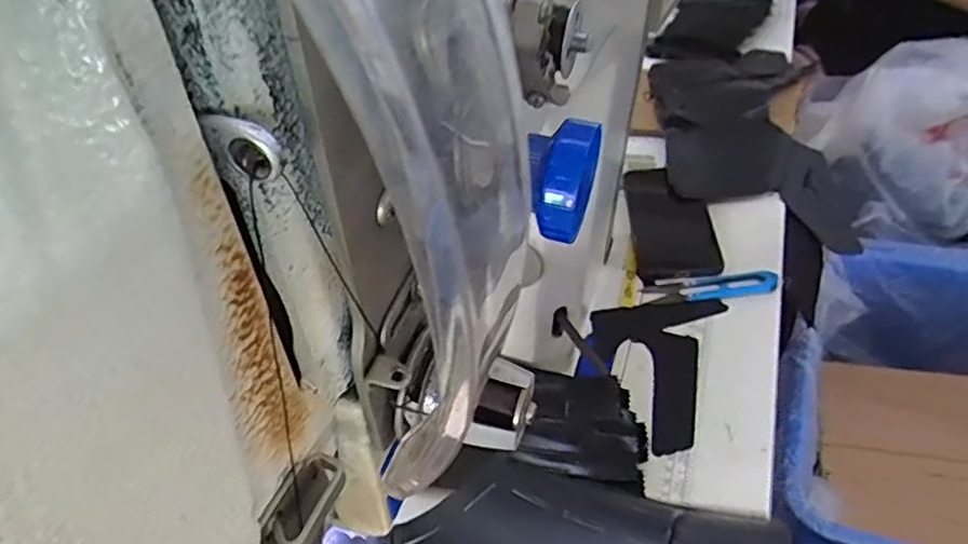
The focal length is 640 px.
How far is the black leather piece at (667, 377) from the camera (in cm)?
52.4
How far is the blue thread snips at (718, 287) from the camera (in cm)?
57.5
